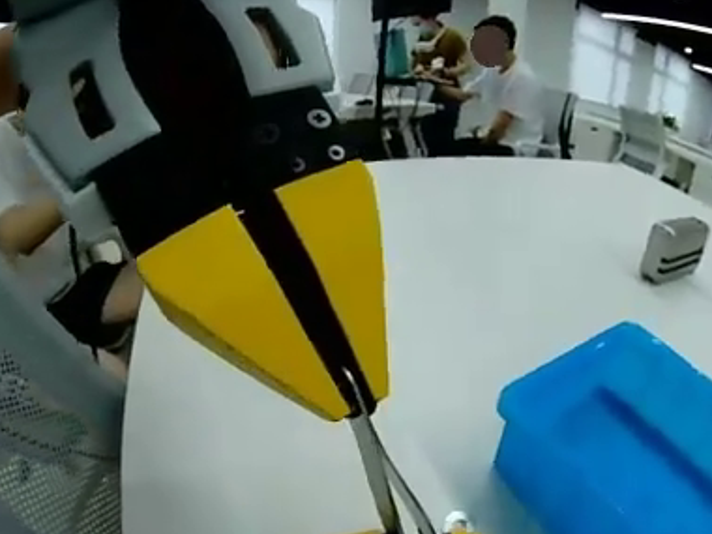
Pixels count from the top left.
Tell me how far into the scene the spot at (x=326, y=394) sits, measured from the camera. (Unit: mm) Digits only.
71
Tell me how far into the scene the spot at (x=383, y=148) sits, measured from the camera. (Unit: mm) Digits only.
2242
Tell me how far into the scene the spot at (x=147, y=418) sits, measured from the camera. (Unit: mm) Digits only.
220
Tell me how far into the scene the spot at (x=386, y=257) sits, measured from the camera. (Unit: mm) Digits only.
392
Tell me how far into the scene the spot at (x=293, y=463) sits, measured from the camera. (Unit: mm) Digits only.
190
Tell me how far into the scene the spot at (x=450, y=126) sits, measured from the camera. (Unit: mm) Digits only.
2293
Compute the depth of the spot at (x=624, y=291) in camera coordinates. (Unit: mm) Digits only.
328
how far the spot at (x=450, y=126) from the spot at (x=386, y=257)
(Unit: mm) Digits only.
2154
